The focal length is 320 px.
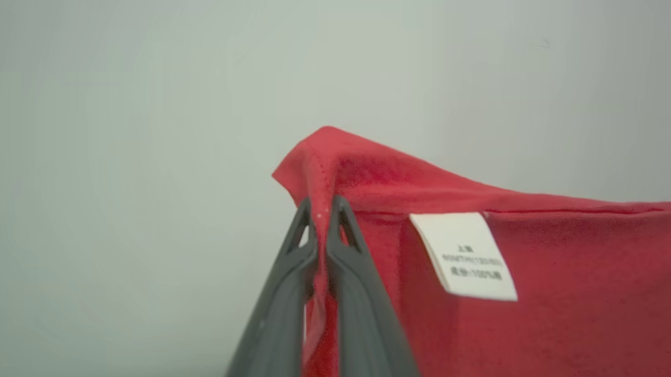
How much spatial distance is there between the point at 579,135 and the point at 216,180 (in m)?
0.635

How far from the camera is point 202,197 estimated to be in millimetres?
456

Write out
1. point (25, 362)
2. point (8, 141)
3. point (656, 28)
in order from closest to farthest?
point (8, 141)
point (25, 362)
point (656, 28)

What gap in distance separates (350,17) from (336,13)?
2.3cm

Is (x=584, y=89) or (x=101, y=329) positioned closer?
(x=101, y=329)

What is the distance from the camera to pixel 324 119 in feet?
1.581

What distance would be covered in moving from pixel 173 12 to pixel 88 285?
1.325 ft

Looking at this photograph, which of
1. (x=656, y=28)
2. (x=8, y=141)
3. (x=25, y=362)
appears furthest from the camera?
(x=656, y=28)

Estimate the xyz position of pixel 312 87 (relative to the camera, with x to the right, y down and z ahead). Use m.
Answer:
(-0.034, -0.150, 0.471)

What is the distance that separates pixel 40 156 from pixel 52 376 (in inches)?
12.96

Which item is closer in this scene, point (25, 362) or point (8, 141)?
point (8, 141)

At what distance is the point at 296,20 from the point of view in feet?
1.474

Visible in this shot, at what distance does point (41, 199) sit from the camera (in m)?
0.404

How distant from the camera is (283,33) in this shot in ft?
1.471

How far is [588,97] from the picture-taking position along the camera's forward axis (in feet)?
1.880

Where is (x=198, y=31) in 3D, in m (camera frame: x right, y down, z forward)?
(-0.187, -0.215, 0.419)

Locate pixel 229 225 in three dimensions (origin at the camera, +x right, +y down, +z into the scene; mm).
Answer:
(-157, 55, 475)

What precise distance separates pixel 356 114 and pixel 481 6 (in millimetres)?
269

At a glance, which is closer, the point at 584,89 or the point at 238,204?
the point at 238,204

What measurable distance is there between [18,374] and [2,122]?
365 mm

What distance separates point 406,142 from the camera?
523mm

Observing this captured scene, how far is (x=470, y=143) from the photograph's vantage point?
0.555 meters

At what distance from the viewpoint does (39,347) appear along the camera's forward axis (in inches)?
17.25
